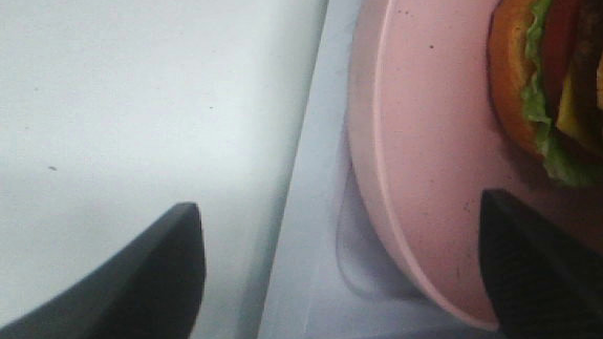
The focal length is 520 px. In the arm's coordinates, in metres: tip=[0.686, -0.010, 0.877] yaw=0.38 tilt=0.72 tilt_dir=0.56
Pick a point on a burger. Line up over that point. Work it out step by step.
Burger: at (579, 45)
Spot straight below the gripper: (145, 126)
Error right in the picture ≈ 0.146 m
Error up in the picture ≈ 0.028 m
Picture right, in the arm's axes = (cos(yaw), sin(yaw)) = (cos(0.38), sin(0.38)) = (0.929, 0.371)
Picture up, in the arm's axes = (-sin(yaw), cos(yaw)) = (-0.371, 0.929)
Move = error right · picture right + error up · picture up = 0.146 · (0.929, 0.371) + 0.028 · (-0.371, 0.929) = (0.125, 0.080) m
New position = tip + move = (0.686, -0.010) + (0.125, 0.080) = (0.811, 0.070) m
Length of the move = √(0.125² + 0.080²) = 0.148 m
Lined up already (within 0.02 m)? 0.148 ≥ 0.02, so no
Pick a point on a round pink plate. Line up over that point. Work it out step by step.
Round pink plate: at (430, 146)
Spot straight below the gripper: (145, 126)
Error right in the picture ≈ 0.110 m
Error up in the picture ≈ -0.019 m
Picture right, in the arm's axes = (cos(yaw), sin(yaw)) = (cos(0.38), sin(0.38)) = (0.929, 0.371)
Picture up, in the arm's axes = (-sin(yaw), cos(yaw)) = (-0.371, 0.929)
Move = error right · picture right + error up · picture up = 0.110 · (0.929, 0.371) + (-0.019) · (-0.371, 0.929) = (0.109, 0.023) m
New position = tip + move = (0.686, -0.010) + (0.109, 0.023) = (0.795, 0.013) m
Length of the move = √(0.109² + 0.023²) = 0.111 m
Lined up already (within 0.02 m)? 0.111 ≥ 0.02, so no
